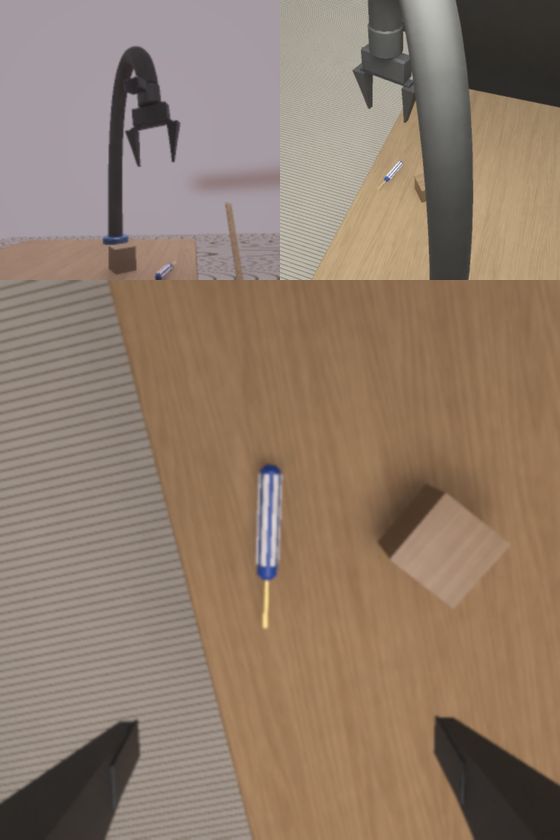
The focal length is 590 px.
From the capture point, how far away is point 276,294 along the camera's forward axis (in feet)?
1.09

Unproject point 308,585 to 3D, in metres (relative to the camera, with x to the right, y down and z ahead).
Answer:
(0.018, 0.016, 0.370)

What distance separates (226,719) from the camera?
392 millimetres

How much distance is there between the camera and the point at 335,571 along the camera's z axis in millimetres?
368

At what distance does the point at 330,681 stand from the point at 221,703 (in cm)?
7.3

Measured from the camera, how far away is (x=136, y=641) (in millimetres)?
1079

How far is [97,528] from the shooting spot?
1031mm

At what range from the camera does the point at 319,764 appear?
399 mm

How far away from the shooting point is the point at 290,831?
0.41 meters

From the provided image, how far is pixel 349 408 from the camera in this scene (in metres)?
0.34

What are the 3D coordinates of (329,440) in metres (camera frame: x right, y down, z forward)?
(0.029, -0.070, 0.349)

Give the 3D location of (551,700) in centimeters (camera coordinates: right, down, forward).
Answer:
(17.5, 9.1, 38.6)

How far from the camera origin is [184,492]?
0.36 metres
